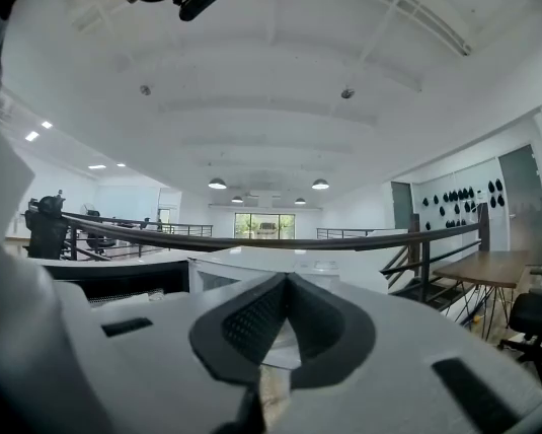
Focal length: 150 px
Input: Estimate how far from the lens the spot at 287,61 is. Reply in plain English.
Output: 5.5ft from the camera.
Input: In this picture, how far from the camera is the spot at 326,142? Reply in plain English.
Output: Estimated at 12.8ft.
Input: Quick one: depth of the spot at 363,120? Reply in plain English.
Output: It's roughly 9.4ft from the lens.
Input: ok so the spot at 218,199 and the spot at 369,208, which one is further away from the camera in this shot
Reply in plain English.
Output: It would be the spot at 218,199.
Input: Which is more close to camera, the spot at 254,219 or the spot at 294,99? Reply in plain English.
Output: Closer: the spot at 294,99
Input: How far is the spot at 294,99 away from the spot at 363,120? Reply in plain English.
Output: It comes to 5.9ft.
